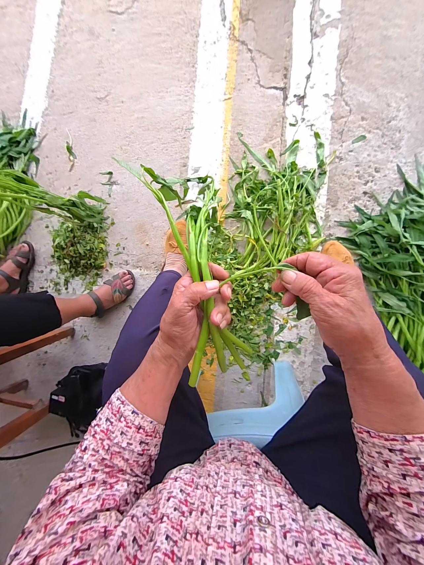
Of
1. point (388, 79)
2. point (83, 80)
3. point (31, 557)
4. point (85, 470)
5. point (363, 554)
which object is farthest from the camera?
point (83, 80)

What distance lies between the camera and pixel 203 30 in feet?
2.377

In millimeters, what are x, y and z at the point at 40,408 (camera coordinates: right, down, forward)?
(-607, 445, 691)

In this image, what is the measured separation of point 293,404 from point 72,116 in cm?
126.3

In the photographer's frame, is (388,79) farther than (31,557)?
Yes

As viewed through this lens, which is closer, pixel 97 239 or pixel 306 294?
pixel 306 294

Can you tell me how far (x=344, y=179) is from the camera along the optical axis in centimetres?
61.8

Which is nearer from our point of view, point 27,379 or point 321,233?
point 321,233

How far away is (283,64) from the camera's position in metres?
0.653

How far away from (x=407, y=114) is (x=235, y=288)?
74.6 centimetres

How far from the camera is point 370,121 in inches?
23.96

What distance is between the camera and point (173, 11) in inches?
29.36

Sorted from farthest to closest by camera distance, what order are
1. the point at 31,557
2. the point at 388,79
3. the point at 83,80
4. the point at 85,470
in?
1. the point at 83,80
2. the point at 388,79
3. the point at 85,470
4. the point at 31,557

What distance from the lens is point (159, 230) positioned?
727 millimetres

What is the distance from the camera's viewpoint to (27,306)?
514mm

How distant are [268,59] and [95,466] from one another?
111.9 cm

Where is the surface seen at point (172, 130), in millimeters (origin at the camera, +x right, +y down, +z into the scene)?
(-147, -561, 722)

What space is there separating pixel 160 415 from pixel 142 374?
2.40 inches

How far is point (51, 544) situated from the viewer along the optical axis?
0.167 metres

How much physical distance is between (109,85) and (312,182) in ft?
2.882

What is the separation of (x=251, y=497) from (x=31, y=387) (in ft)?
3.635

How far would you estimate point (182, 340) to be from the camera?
245 mm

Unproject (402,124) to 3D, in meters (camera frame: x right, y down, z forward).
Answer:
(0.583, -0.484, 0.596)
